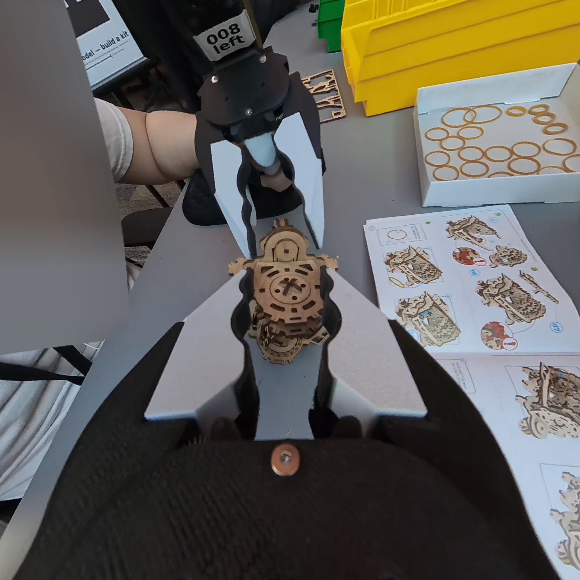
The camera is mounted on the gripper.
Between the surface at (368, 211) and the surface at (235, 128), how far is it? Give it in centimetres. Roughly is fine. Number only.
=> 17
In this picture, how far from the camera is the surface at (256, 145)? Give it in centimetres. Roughly is fine. Number only.
=> 21
How far does the camera sit from the surface at (368, 211)? Give it in centimetres. Roughly is fine. Number only.
=> 29
